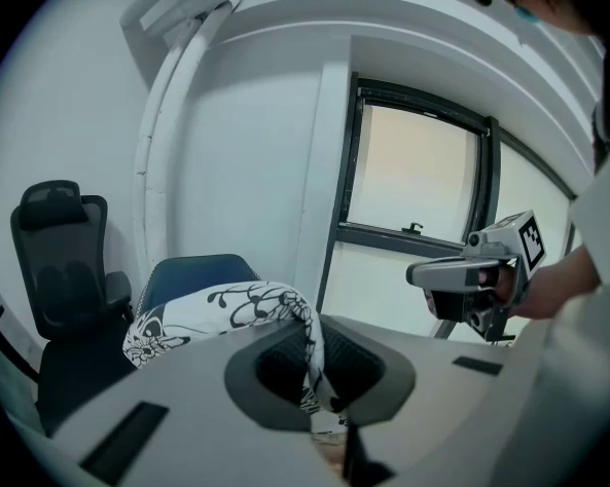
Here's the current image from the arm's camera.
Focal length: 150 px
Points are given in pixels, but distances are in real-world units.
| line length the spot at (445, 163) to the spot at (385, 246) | 62.5 cm |
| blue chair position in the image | (186, 274) |
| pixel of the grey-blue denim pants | grey-blue denim pants not visible |
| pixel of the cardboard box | no cardboard box in view |
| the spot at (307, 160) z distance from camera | 50.7 cm |
